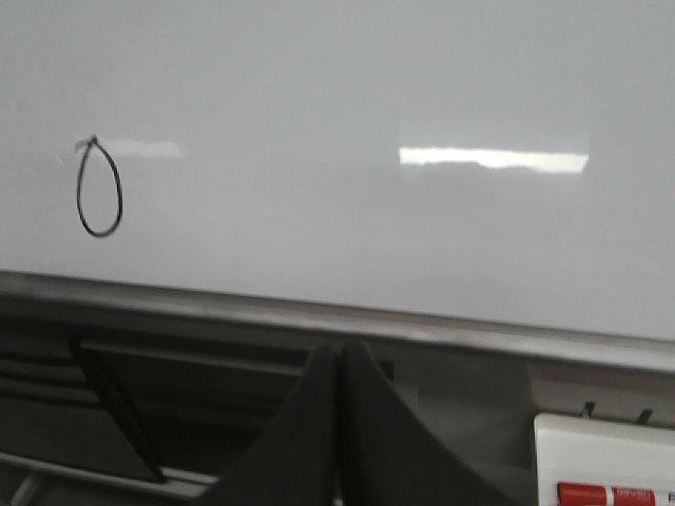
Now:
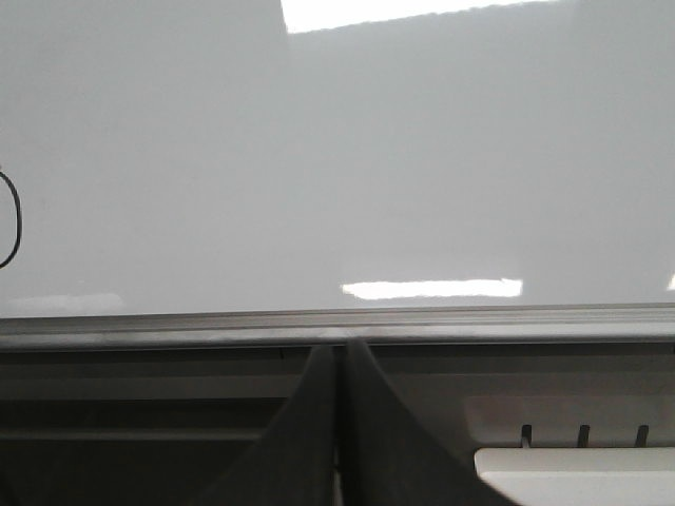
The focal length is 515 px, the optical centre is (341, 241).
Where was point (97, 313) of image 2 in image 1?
[199, 287]
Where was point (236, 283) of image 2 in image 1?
[327, 274]
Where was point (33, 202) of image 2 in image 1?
[131, 175]
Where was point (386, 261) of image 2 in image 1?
[478, 271]
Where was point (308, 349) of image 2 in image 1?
[393, 341]
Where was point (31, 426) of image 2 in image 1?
[139, 349]
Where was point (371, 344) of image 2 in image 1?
[455, 347]
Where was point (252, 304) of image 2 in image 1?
[342, 295]
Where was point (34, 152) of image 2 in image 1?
[127, 123]
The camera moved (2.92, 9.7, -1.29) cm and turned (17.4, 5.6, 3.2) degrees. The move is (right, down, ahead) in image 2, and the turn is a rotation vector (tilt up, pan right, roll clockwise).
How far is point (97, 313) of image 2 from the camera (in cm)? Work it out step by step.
Same point in image 1: (199, 287)
Lens distortion: small
Without the rotation = (199, 287) rotated by (-17.4, -5.6, -3.2) degrees = (136, 470)
Parallax in y = 470 - 313 = 157 px
Pixels from centre = 470 - 241 = 229 px
Depth = (focal length * move down - pixels from centre * move ahead) / parallax = (515 * 9.7 - 229 * (-1.29)) / 157 = (4995.5 - (-295.41)) / 157 = 5290.91 / 157 = 33.7 cm
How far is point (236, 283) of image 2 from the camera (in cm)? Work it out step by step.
Same point in image 1: (327, 274)
Lens distortion: small
Without the rotation = (327, 274) rotated by (-17.4, -5.6, -3.2) degrees = (280, 443)
Parallax in y = 443 - 283 = 160 px
Pixels from centre = 443 - 241 = 202 px
Depth = (focal length * move down - pixels from centre * move ahead) / parallax = (515 * 9.7 - 202 * (-1.29)) / 160 = (4995.5 - (-260.58)) / 160 = 5256.08 / 160 = 32.9 cm
